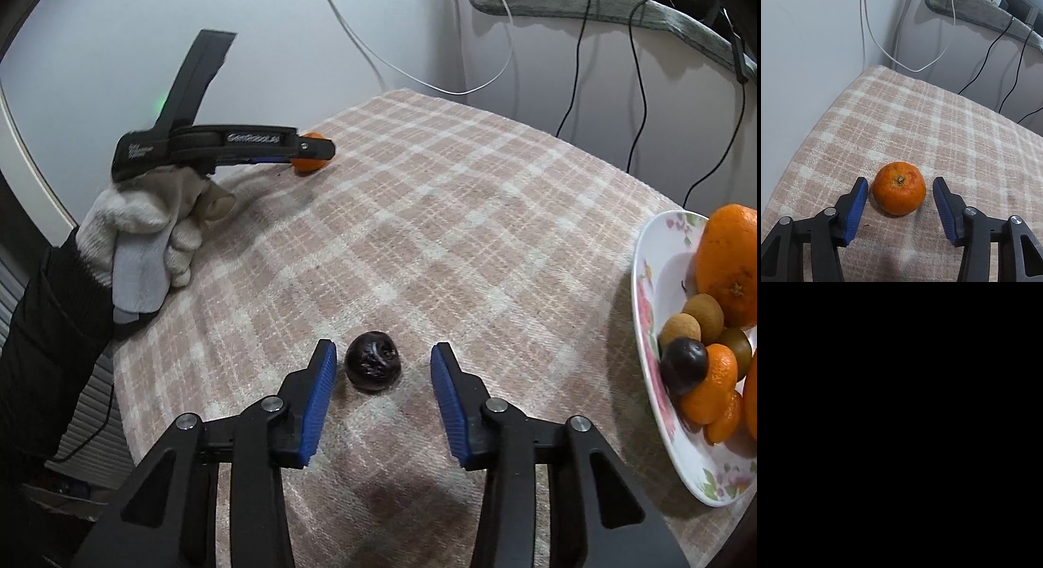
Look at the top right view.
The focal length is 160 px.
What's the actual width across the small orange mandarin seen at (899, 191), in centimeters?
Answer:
4 cm
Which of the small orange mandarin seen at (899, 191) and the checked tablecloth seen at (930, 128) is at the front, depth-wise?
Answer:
the small orange mandarin
